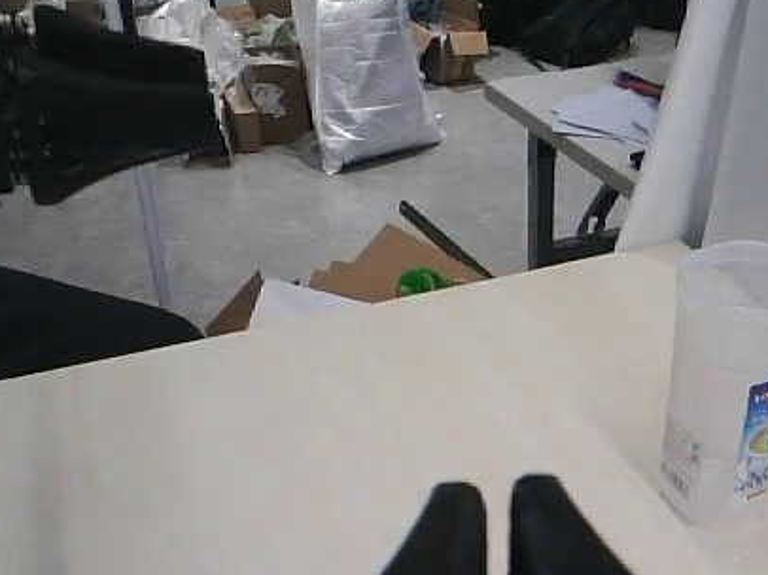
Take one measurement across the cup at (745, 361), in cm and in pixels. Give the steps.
True span ≈ 17.0 cm
Opposite edges: (733, 510), (756, 243)
Span in the image = √((756 − 733)² + (510 − 243)²) = 268 px
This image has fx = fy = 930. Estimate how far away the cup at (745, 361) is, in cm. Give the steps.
Depth = focal length × true span / span in the image = 930 × 17.0 / 268 = 59.0 cm
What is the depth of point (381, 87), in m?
3.047
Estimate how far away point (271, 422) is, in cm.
69.8
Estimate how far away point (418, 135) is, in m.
3.230
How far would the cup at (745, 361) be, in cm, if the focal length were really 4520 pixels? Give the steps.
Depth = focal length × true span / span in the image = 4520 × 17.0 / 268 = 286.7 cm
